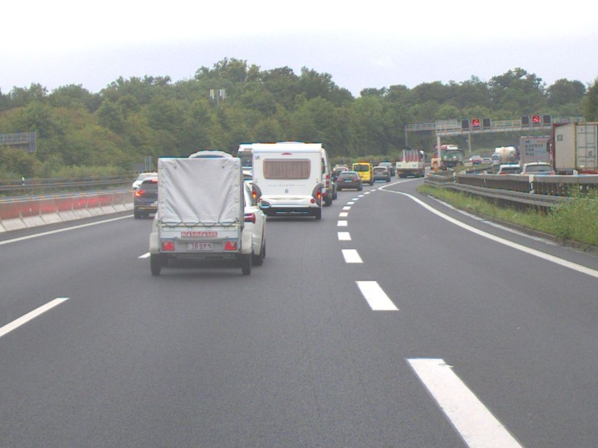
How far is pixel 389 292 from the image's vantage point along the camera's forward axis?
82.8 ft

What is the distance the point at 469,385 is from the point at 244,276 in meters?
14.6

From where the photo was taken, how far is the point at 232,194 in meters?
28.7

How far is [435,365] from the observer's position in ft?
51.7

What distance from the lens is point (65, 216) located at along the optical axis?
192 ft

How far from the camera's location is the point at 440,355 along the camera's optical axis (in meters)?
16.7

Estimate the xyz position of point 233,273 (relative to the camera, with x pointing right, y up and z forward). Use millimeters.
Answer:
(-977, -746, 29270)

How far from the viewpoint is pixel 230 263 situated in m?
28.6

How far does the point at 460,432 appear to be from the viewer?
11502 millimetres

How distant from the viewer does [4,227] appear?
4786 cm

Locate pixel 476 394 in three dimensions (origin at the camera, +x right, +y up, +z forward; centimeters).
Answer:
(125, -119, 1371)

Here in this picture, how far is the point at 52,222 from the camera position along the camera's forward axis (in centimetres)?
5556

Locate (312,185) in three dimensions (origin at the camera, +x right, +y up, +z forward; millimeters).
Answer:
(444, 1239, 63145)

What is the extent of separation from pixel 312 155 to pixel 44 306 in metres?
40.6
